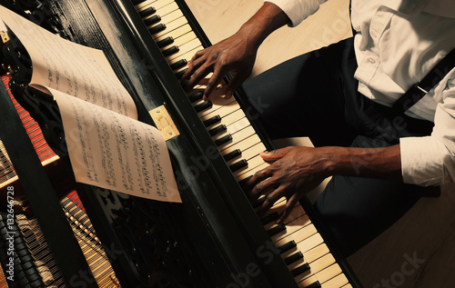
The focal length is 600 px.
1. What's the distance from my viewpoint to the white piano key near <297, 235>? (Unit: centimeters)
122.7
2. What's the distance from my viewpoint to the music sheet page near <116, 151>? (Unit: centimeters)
105.5
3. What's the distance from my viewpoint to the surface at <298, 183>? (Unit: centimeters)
124.8
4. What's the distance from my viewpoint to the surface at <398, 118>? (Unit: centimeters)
135.3
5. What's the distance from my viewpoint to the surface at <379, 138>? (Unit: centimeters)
139.2
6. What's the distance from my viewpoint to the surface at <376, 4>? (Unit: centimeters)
125.5
